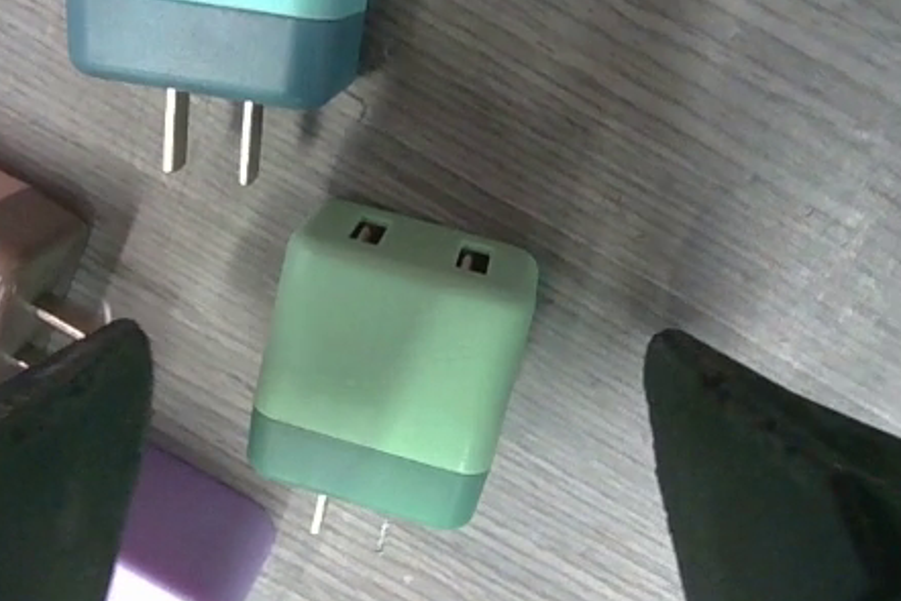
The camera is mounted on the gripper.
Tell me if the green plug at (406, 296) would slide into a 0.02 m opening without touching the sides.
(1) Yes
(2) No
2
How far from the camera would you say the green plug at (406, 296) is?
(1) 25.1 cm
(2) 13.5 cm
2
